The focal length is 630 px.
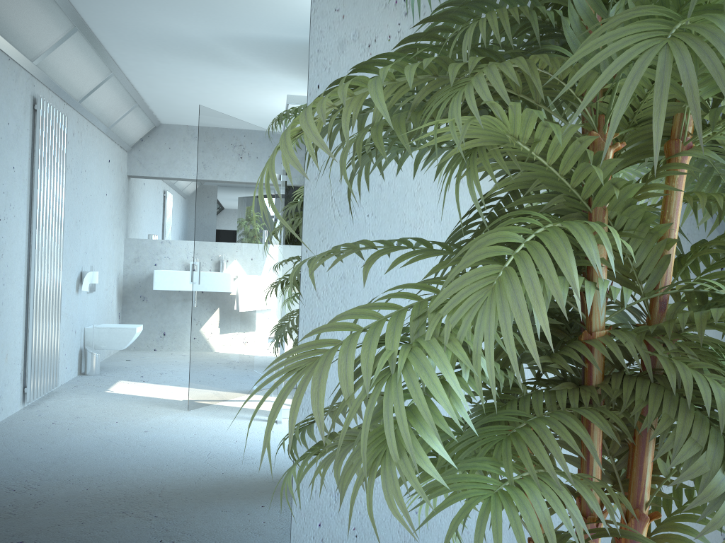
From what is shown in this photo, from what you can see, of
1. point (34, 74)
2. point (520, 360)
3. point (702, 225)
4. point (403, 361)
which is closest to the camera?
point (403, 361)

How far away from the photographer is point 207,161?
6.03 ft

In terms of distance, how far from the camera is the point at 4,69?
1.75 metres

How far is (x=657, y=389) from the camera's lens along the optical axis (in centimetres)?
75

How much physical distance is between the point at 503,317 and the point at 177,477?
1.50 meters

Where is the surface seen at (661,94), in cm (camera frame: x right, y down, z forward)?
(23, -13, 47)

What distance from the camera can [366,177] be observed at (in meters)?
1.16

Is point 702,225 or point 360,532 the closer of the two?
point 360,532

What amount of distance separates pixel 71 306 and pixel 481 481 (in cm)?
147

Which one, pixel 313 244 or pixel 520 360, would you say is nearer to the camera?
pixel 520 360

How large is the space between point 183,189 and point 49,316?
1.71ft

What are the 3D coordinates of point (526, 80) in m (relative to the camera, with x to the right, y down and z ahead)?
(0.21, -0.24, 0.80)

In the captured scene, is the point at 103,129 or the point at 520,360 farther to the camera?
the point at 103,129

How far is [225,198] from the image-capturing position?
6.06 ft

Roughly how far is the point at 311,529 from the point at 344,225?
92 centimetres

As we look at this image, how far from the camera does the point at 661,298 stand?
32.7 inches

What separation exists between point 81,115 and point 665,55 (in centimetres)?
168

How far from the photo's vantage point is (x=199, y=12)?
1829mm

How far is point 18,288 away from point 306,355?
1.41m

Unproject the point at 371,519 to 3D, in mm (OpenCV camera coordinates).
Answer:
(8, 235, 594)

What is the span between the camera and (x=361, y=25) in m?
1.89

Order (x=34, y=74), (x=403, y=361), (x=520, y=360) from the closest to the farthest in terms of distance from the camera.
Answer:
(x=403, y=361) → (x=520, y=360) → (x=34, y=74)

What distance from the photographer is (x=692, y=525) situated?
2075mm
